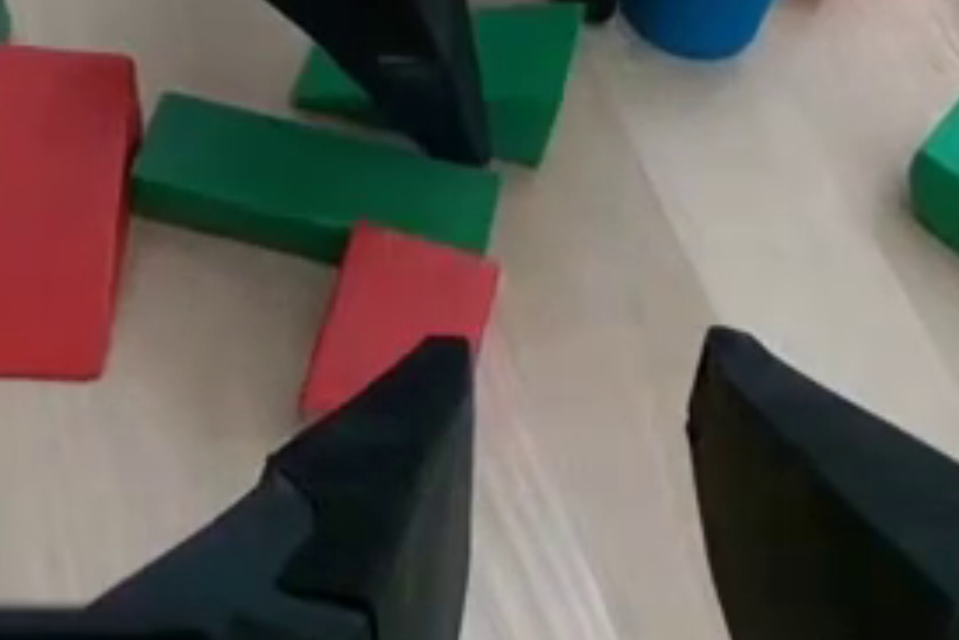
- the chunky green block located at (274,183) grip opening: 2.7 cm
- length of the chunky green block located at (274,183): 7.3 cm
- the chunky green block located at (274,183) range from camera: 23.5 cm
